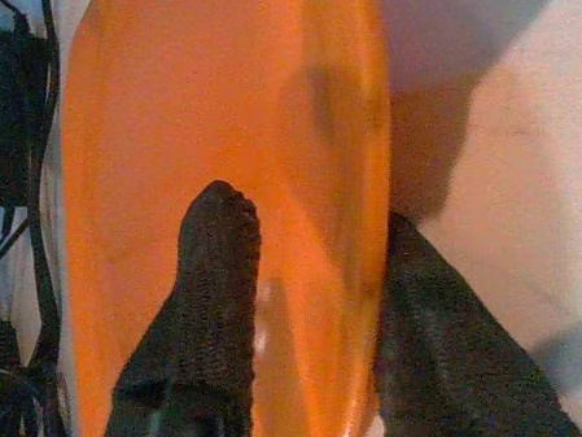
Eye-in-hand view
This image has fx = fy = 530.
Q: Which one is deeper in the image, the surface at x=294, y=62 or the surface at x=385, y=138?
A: the surface at x=294, y=62
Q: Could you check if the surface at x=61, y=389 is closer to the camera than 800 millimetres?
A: yes
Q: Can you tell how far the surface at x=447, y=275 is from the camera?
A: ~79 millimetres
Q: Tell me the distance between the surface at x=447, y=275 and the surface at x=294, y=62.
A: ~67 millimetres
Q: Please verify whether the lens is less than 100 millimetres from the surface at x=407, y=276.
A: yes
